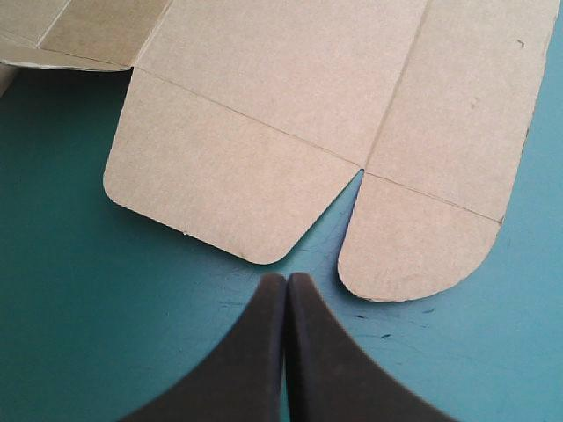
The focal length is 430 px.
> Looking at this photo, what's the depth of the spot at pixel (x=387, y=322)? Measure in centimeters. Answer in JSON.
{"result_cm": 27.7}
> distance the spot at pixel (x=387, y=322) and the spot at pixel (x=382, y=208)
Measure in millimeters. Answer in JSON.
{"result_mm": 75}
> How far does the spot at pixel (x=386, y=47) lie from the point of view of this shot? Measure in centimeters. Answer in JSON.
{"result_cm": 34.2}
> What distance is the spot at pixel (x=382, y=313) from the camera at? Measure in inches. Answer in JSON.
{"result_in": 11.0}
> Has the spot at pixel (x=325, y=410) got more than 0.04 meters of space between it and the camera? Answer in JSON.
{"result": true}
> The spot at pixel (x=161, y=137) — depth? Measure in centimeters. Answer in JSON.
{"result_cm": 31.7}
